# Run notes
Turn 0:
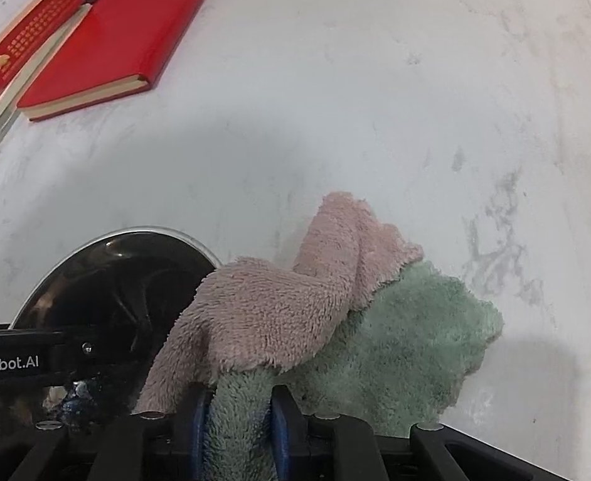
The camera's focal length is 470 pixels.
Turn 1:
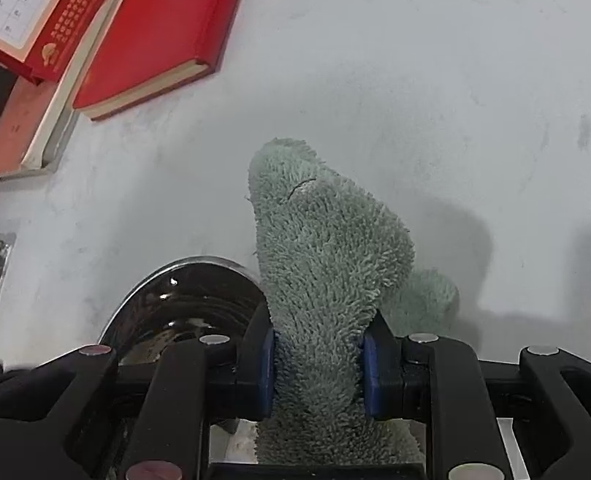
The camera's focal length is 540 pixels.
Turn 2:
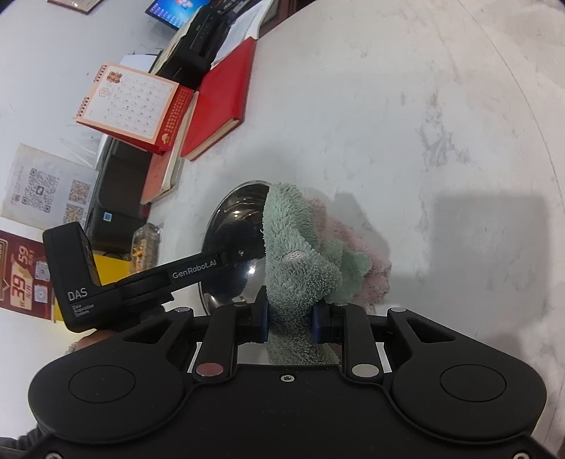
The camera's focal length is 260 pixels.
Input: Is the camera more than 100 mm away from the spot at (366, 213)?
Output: Yes.
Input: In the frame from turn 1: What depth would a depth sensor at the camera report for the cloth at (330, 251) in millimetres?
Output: I'd say 123 mm.
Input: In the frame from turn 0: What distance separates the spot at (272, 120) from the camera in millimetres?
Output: Around 306 mm.
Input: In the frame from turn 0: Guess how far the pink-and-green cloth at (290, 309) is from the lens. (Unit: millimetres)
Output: 142 mm or so.
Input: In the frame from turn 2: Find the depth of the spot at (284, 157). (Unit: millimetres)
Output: Approximately 301 mm.
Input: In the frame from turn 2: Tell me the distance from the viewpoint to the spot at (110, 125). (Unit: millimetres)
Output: Looks like 447 mm.
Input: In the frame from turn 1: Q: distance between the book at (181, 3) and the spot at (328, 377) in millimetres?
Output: Somewhere around 390 mm.
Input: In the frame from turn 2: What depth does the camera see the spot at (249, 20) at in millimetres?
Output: 597 mm or so.
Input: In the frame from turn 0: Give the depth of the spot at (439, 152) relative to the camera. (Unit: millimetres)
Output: 248 mm or so.
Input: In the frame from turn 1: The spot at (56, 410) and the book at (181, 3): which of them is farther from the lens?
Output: I'd go with the book at (181, 3).
